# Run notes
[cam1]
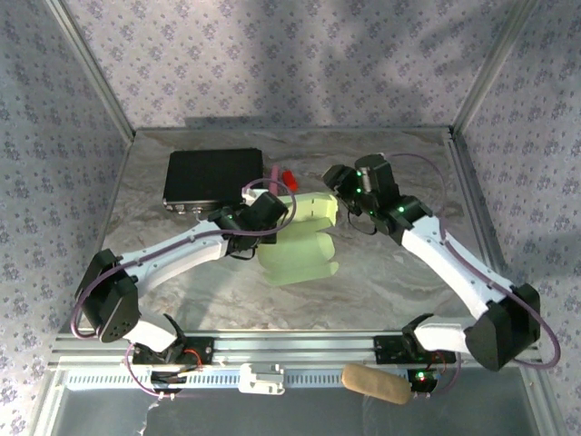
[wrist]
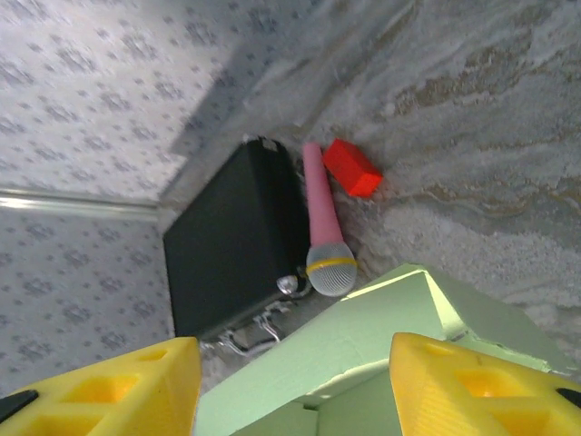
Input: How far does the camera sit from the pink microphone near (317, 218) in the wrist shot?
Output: ~38.0 centimeters.
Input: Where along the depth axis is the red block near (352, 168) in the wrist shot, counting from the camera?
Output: ~35.3 centimeters.
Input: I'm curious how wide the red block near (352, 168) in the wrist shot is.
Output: ~3.9 centimeters.
